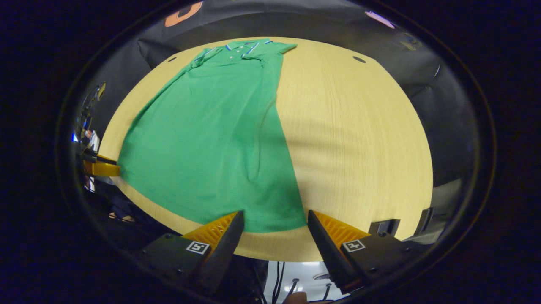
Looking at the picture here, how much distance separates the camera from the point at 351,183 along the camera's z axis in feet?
0.50

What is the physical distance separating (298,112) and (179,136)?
0.19 m

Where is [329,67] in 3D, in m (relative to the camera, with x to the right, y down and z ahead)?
(0.142, -0.249, 0.246)

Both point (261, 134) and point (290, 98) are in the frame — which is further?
point (290, 98)

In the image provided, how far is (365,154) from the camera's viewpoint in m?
0.16

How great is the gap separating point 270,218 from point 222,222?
0.05 metres

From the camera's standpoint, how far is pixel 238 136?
175 mm

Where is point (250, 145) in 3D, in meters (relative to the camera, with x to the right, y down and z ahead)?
(-0.026, -0.014, 0.170)

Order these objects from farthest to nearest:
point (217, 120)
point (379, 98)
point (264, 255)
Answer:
point (379, 98)
point (217, 120)
point (264, 255)

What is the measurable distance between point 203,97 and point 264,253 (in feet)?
0.96

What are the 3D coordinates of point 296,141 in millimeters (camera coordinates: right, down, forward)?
(31, -20, 173)

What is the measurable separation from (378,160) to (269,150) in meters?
0.17

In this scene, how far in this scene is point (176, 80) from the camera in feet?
0.78

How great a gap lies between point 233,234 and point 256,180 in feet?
0.25

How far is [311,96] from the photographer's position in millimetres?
202

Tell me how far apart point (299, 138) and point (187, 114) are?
19.0cm

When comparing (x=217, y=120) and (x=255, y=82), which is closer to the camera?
(x=217, y=120)

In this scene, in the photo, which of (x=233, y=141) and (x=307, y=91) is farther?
(x=307, y=91)

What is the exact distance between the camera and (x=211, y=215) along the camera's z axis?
0.14 m

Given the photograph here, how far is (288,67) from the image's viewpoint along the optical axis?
0.788ft

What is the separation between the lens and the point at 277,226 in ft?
0.45

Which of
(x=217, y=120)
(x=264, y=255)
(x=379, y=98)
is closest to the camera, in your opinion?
(x=264, y=255)

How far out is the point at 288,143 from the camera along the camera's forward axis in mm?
172
